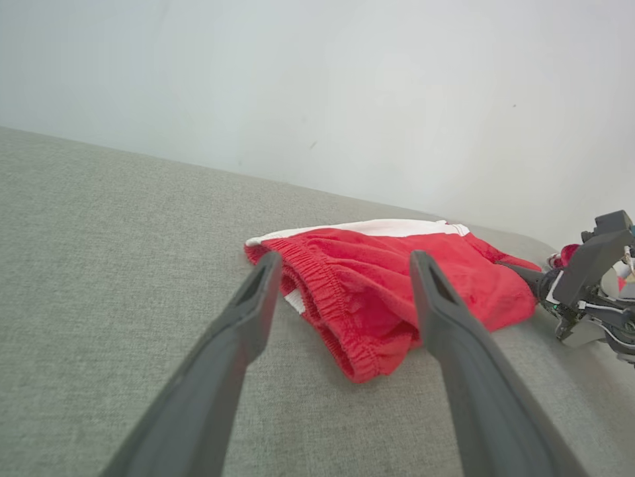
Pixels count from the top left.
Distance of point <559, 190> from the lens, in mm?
777 millimetres
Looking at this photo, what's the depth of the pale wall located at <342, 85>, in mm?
550 millimetres
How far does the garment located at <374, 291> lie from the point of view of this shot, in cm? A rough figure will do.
20 centimetres
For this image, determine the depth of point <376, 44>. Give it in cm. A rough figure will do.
52 centimetres
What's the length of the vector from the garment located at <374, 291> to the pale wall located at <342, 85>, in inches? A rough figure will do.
18 inches
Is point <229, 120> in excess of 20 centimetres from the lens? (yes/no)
Yes
